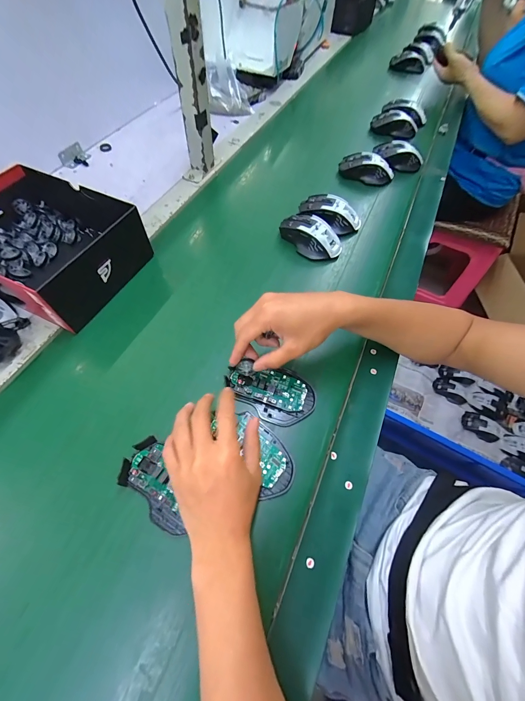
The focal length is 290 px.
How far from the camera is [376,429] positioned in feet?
1.230

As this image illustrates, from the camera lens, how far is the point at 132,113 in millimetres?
782

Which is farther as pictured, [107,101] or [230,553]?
[107,101]

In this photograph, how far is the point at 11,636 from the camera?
26.5 cm

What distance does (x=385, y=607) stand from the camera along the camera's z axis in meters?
0.372

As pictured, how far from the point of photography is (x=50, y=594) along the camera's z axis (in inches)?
11.27

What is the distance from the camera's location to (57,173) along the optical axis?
619 millimetres

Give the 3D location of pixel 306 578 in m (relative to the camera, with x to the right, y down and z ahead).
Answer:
(0.044, 0.225, 0.291)

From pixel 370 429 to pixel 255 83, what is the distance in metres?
0.963

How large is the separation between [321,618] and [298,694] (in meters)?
0.054

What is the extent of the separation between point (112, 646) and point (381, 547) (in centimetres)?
32.9

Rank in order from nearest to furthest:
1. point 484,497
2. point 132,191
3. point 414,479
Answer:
point 484,497 → point 414,479 → point 132,191

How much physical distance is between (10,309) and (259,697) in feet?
1.705

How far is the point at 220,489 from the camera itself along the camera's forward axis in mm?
253

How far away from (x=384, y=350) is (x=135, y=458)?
0.348m

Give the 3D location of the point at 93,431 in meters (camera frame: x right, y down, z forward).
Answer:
(-0.224, 0.107, 0.390)

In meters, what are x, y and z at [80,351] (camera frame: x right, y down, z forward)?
(-0.262, 0.001, 0.425)

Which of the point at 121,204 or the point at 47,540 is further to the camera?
the point at 121,204

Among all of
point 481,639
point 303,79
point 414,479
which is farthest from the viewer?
point 303,79

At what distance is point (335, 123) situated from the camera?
108.3 centimetres

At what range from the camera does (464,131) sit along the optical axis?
82.2cm

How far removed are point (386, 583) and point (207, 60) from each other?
120.6 centimetres

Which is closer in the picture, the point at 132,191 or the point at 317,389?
the point at 317,389
